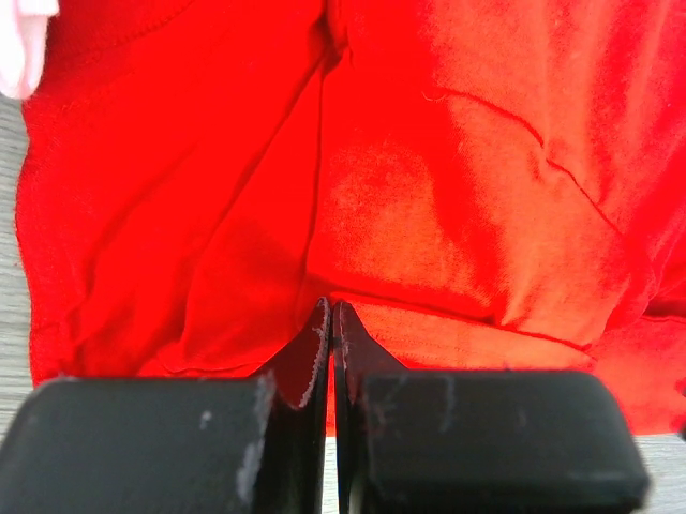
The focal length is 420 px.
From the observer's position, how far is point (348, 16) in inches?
4.70

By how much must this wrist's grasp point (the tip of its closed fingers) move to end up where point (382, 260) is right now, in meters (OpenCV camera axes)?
(0.017, -0.018, 0.006)

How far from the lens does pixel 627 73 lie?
0.17 m

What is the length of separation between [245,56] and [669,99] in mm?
179

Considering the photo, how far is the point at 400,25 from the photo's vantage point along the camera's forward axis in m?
0.12

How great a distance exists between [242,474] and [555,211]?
7.02 inches

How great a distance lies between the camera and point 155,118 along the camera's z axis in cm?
11.9

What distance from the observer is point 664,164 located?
190mm

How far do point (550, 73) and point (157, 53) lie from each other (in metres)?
0.13

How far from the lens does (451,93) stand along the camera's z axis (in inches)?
5.29

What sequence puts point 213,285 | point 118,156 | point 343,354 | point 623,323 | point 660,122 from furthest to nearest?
point 623,323, point 660,122, point 213,285, point 118,156, point 343,354

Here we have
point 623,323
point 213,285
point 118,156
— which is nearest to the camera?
point 118,156

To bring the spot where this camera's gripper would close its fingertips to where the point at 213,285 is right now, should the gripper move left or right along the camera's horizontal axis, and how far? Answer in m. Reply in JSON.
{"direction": "left", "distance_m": 0.040}

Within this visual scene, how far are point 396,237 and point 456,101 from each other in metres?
0.05

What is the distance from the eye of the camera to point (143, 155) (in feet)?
0.40

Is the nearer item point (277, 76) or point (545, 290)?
point (277, 76)

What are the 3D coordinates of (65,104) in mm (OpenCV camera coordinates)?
(-74, -41, 111)

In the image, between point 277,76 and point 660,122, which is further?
point 660,122

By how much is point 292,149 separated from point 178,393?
113 mm

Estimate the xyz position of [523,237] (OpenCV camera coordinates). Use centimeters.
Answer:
(7.3, -0.9, 17.0)

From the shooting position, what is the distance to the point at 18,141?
0.365 feet

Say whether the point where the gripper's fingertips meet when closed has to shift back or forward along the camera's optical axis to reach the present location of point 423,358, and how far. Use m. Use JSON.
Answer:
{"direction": "forward", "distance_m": 0.034}

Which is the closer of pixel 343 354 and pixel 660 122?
pixel 343 354

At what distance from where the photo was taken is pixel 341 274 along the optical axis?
153mm

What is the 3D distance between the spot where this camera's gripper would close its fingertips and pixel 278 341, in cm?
2.4

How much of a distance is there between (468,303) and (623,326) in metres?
0.10

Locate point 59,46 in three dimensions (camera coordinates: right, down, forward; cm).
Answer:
(-7.2, -5.4, 10.6)
